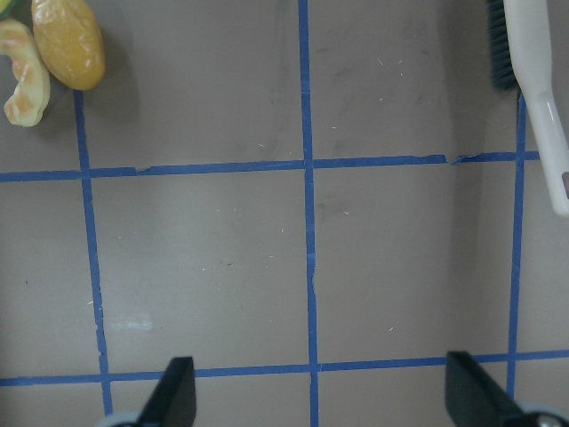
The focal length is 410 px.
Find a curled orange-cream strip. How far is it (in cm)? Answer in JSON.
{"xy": [24, 107], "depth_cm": 40.1}
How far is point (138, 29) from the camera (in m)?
0.427
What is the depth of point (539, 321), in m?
0.481
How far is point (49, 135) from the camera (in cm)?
44.0
